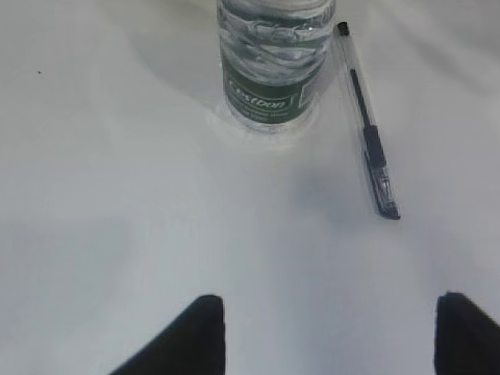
Left or right: which direction should I push the pen located at (374, 152) to widen its gap from the photo's centre line?
A: right B: left
A
Were the photo printed and hung upside down on a wall, which of the bottle located at (276, 6) or the pen located at (374, 152) would be seen nearer the floor?
A: the bottle B: the pen
A
From the camera's view, which side of the pen located at (374, 152) faces away from the bottle located at (276, 6), left or right, so a sideways reach there won't hit the bottle located at (276, 6)?
A: left B: right
B
